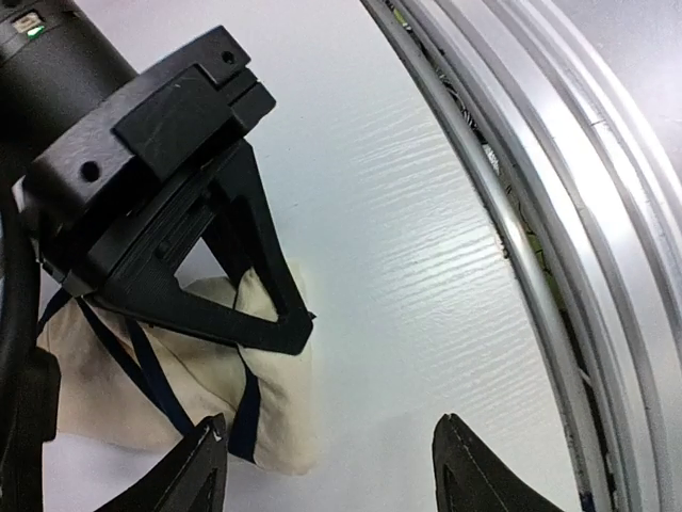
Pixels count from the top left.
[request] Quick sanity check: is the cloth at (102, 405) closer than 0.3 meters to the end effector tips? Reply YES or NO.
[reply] YES
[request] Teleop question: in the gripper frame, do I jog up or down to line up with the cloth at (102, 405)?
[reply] down
